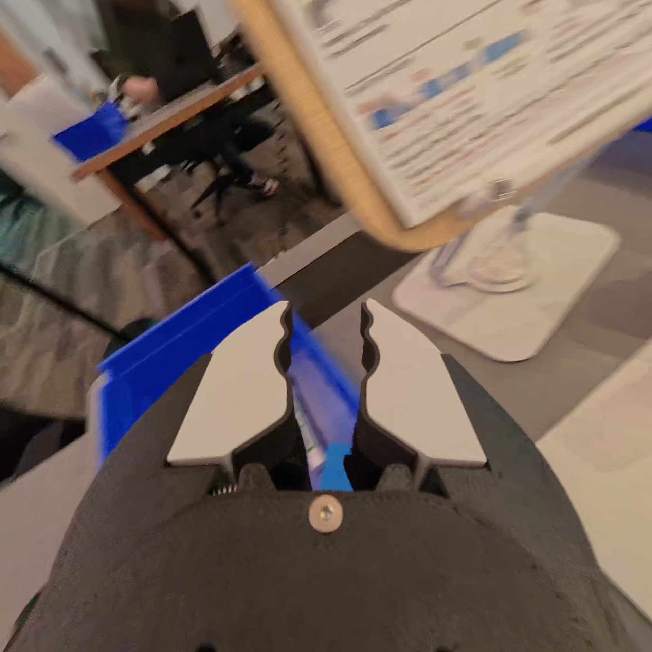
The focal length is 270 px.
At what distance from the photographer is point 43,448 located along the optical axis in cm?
59.8

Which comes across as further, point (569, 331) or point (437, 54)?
point (569, 331)

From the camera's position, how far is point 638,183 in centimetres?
34.8

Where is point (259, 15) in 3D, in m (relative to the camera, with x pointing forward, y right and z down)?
(0.160, -0.039, -0.181)

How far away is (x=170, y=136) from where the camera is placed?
116.5 centimetres

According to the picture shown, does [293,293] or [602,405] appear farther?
[293,293]

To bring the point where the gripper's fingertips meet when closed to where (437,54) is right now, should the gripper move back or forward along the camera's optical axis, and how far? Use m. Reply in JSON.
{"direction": "forward", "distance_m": 0.030}

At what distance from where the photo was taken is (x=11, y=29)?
2131mm

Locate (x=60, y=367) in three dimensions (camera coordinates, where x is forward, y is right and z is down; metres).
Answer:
(1.761, -1.706, 0.270)

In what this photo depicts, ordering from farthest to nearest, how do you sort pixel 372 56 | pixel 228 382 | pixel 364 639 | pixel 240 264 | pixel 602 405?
pixel 240 264
pixel 602 405
pixel 372 56
pixel 228 382
pixel 364 639

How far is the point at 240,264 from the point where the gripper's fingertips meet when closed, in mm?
1801

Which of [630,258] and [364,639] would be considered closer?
[364,639]

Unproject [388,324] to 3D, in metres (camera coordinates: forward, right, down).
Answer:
(0.107, 0.024, -0.001)

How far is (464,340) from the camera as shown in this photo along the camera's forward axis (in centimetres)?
30.1

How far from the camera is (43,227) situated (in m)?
3.561

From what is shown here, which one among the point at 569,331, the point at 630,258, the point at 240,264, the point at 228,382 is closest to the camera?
the point at 228,382

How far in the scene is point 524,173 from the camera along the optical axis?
165 millimetres

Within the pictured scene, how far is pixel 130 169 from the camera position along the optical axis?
3.769 ft

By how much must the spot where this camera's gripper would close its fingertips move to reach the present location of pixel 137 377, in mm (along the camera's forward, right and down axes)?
(195, -234, 74)

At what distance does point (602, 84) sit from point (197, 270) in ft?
6.799

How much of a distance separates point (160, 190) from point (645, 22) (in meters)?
3.775

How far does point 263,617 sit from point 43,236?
4953 millimetres

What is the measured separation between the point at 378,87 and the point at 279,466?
30.8cm

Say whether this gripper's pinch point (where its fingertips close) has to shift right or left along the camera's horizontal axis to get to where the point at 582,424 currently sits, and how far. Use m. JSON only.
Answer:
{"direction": "right", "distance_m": 0.218}

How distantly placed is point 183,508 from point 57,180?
4.112 meters

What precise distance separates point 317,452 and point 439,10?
351 mm

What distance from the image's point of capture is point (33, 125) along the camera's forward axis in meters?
2.465
